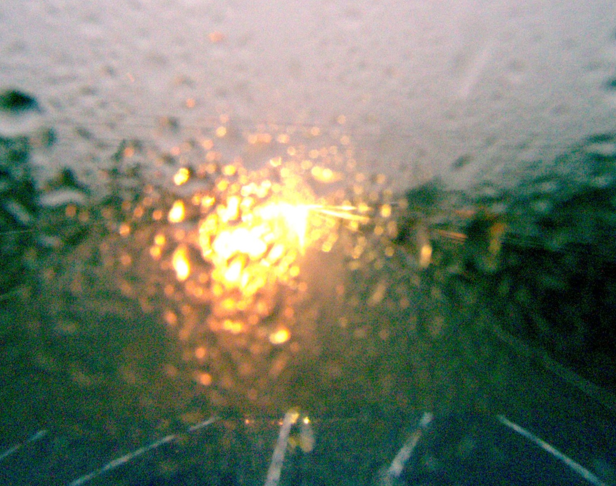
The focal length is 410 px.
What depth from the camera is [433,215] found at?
1176 cm

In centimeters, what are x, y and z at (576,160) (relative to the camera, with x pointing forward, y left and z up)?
(3314, -2106, 660)

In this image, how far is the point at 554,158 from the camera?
32110 millimetres

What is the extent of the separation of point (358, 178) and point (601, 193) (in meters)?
33.8

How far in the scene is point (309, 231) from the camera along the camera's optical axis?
259 inches

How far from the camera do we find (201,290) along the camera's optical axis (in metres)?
7.97

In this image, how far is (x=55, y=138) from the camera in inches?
1421

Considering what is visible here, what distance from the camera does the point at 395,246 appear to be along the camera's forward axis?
45.3 ft

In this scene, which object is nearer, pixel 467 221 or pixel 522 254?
pixel 522 254

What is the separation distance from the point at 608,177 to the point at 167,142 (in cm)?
3754

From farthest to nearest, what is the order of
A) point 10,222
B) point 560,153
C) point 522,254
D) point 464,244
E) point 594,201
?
point 560,153 → point 594,201 → point 10,222 → point 464,244 → point 522,254

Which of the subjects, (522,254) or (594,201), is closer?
(522,254)

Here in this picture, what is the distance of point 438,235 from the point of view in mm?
10803

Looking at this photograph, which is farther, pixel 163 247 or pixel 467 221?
pixel 163 247

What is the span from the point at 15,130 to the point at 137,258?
1080cm

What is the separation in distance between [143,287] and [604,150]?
33554 mm

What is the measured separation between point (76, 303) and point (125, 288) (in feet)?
3.98

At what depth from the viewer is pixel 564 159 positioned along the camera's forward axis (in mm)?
31569

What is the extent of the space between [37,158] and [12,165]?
54.1 inches

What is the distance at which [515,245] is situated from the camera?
829cm

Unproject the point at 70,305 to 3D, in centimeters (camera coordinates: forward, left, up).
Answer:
(703, 412, -106)

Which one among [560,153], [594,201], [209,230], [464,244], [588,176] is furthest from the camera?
[588,176]

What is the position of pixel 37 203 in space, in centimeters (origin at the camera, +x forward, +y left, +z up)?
(2032, 1389, 205)
